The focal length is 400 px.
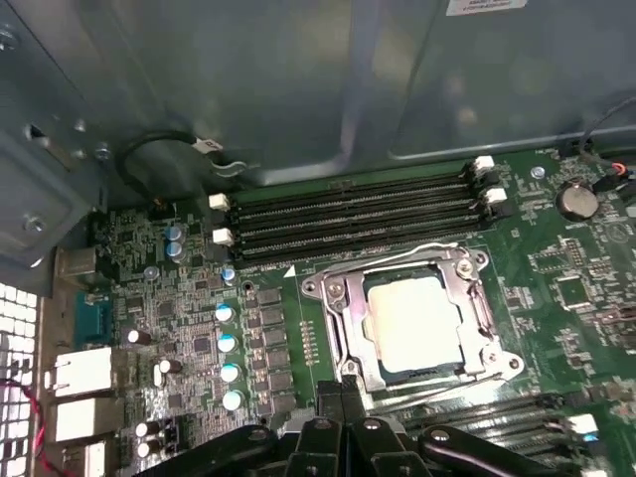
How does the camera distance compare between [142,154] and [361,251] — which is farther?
[361,251]

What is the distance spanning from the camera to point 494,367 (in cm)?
19.0

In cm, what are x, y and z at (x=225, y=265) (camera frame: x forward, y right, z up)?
(20.8, -4.8, -1.2)

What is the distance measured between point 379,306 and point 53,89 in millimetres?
162

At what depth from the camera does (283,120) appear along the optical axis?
0.602ft

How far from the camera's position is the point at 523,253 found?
0.22 metres

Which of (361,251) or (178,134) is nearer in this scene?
(178,134)

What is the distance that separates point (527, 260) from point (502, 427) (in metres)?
0.09

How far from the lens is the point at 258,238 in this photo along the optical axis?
213mm

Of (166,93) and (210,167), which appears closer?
(166,93)

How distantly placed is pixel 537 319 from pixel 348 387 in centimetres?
12.0

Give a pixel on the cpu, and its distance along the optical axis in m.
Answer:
[414,322], 0.195 m

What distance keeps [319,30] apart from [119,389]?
0.561ft

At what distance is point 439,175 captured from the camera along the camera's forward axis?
229 millimetres

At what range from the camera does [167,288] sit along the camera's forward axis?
0.21 m

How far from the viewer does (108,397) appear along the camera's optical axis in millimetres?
173

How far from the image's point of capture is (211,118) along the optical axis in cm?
17.4

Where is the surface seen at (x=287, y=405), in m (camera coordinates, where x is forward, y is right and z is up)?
(0.182, -0.013, -0.075)
